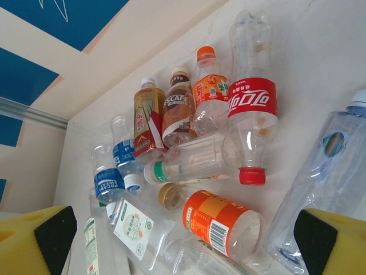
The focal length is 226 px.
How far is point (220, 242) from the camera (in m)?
0.242
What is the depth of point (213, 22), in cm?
43.8
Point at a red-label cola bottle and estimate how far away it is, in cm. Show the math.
Pixel: (251, 108)
Edge pixels: (228, 97), (276, 98)
Span in the image = √((276 - 228)² + (98 - 97)²) = 48 px
True span ≈ 5.7 cm
Distance from the camera = focal length × true span / span in the image = 226 × 5.7 / 48 = 26.8 cm
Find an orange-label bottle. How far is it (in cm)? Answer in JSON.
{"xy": [223, 220], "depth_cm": 24.7}
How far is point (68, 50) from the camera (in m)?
0.541
